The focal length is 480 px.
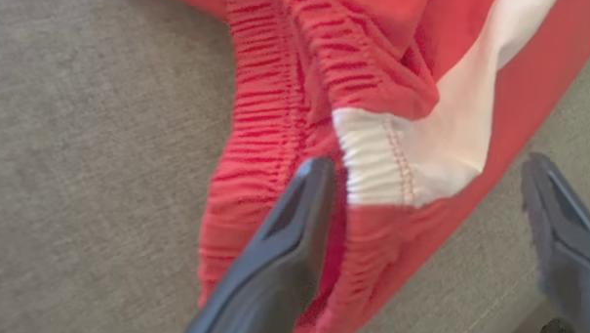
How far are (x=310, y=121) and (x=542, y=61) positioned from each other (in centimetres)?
9.8

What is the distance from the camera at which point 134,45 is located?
0.141 meters

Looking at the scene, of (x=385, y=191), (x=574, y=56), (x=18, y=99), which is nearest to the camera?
(x=385, y=191)

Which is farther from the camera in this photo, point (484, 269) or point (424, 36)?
point (484, 269)

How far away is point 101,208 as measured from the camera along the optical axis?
0.433 ft

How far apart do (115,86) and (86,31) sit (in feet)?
0.053

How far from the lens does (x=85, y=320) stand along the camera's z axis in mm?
128

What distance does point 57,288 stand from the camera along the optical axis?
127 mm

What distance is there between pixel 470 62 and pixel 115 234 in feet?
0.346

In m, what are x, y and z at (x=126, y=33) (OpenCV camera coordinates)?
(-0.044, -0.036, 0.141)

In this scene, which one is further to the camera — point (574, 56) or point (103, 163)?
point (574, 56)

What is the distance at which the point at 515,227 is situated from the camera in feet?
0.600

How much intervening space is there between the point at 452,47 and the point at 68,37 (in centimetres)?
10.3

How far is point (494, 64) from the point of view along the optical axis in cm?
13.1

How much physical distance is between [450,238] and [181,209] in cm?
9.0

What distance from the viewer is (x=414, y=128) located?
0.123 metres

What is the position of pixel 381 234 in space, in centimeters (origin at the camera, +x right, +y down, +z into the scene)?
(2.0, 1.6, 11.4)

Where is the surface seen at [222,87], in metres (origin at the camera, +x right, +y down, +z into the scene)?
(-0.020, -0.023, 0.147)

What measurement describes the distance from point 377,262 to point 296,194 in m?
0.035

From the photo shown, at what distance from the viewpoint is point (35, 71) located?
0.436 ft

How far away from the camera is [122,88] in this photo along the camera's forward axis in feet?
0.452

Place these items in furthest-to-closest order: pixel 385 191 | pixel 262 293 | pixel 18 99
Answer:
pixel 18 99
pixel 385 191
pixel 262 293
